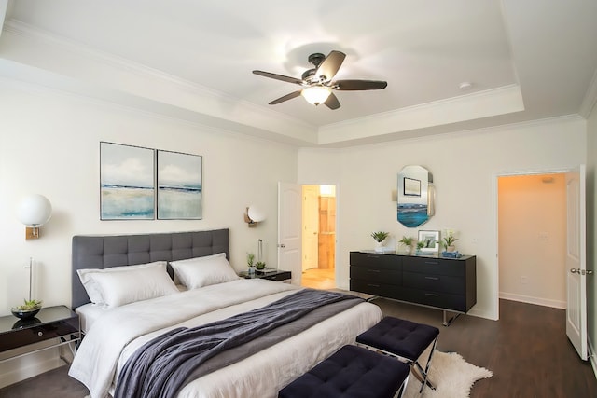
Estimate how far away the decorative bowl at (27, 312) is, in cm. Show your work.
Endpoints: (11, 311), (40, 310)
True size: about 24.0 cm
Apparent size = sqrt((40 - 11)^2 + (311 - 310)^2) = 29 px
Focal length: about 330 px
Depth = focal length * true size / apparent size = 330 * 24.0 / 29 = 273.1 cm
